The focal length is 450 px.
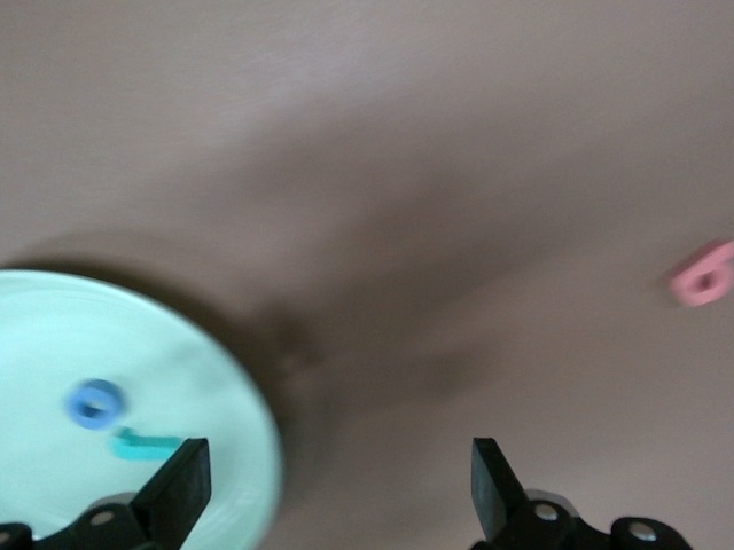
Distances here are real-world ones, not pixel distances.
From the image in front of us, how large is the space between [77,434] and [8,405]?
0.112 ft

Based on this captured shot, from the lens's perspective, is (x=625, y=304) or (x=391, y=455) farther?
(x=391, y=455)

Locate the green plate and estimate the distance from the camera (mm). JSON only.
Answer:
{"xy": [57, 331], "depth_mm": 205}

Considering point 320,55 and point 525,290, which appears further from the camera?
point 525,290

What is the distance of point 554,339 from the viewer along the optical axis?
0.772 ft

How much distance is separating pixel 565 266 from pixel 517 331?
0.135 feet

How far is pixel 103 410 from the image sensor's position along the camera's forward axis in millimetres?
221

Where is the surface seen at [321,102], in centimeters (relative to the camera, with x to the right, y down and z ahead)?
(-2.1, -7.6, 18.9)

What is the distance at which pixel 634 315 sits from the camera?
0.768 ft

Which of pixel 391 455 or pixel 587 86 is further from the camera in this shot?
pixel 391 455

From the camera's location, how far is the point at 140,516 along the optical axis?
11.0 cm

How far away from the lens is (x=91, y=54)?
17.6cm

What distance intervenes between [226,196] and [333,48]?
0.255ft

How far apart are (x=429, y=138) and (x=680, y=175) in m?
0.124

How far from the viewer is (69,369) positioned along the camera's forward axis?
8.37 inches

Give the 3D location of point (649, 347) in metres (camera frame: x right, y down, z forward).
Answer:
(0.153, 0.037, 0.241)

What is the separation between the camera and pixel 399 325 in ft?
0.742

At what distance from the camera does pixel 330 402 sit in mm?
238
